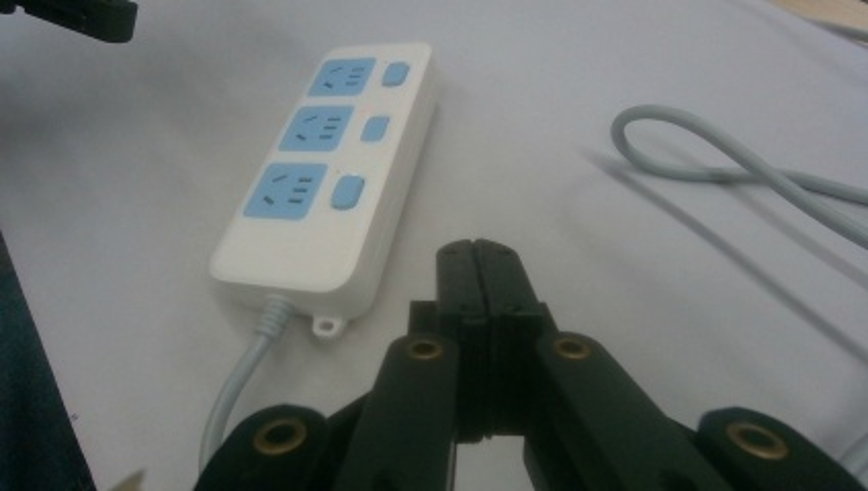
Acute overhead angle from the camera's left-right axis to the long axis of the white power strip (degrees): 78
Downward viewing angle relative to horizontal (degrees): 59
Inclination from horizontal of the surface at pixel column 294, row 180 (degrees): 9
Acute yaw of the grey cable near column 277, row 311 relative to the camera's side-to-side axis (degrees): 70
